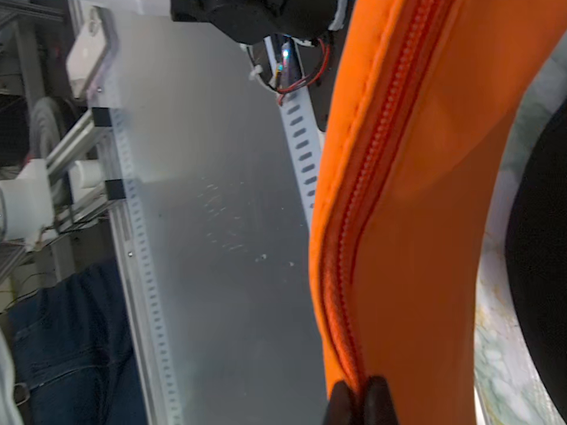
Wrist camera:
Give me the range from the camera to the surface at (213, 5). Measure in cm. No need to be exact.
I'd estimate 24 cm.

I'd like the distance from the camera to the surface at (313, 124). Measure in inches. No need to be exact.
It's 14 in away.

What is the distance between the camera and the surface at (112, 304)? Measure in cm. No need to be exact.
It's roughly 89 cm from the lens.

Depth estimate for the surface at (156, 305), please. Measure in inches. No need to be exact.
Roughly 25 in from the viewpoint.

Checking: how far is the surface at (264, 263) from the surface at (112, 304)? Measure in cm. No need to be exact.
Estimated: 57 cm.

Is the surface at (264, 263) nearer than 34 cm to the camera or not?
no

